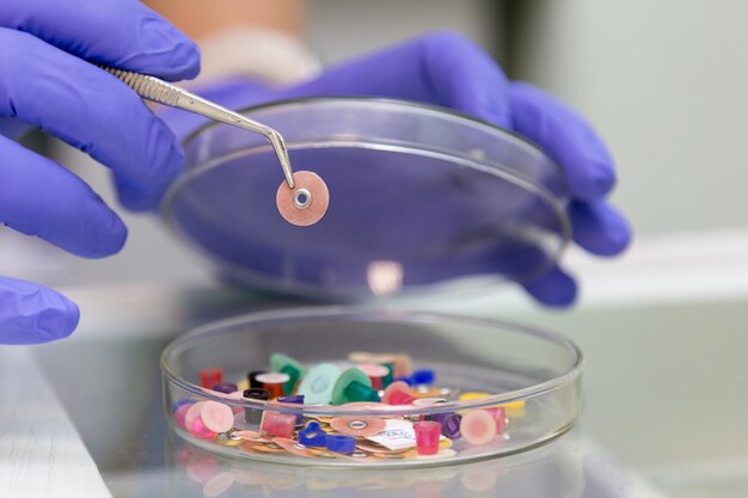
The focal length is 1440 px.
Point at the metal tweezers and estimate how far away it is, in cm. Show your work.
Location: (202, 109)
Opposite edges: (99, 66), (293, 171)
Size in pixels = √((293 − 99)² + (171 − 66)²) = 221 px
Actual size ≈ 4.7 cm
Distance = focal length × actual size ÷ size in pixels = 1440 × 4.7 ÷ 221 = 30.6 cm
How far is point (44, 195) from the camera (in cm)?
32.8
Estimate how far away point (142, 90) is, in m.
0.333
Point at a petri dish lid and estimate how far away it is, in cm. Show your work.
Location: (378, 201)
Opposite edges: (166, 197), (564, 208)
Size in pixels = √((564 − 166)² + (208 − 197)²) = 398 px
Actual size ≈ 10.9 cm
Distance = focal length × actual size ÷ size in pixels = 1440 × 10.9 ÷ 398 = 39.4 cm
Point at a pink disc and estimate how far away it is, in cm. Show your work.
Location: (306, 200)
Opposite edges: (287, 220), (319, 177)
Size in pixels = √((319 − 287)² + (220 − 177)²) = 54 px
Actual size ≈ 1.1 cm
Distance = focal length × actual size ÷ size in pixels = 1440 × 1.1 ÷ 54 = 29.3 cm
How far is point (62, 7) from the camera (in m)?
0.338
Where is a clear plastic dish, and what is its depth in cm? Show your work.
Location: (430, 344)
Opposite edges: (165, 376), (577, 383)
Size in pixels = √((577 − 165)² + (383 − 376)²) = 412 px
Actual size ≈ 10.1 cm
Distance = focal length × actual size ÷ size in pixels = 1440 × 10.1 ÷ 412 = 35.3 cm
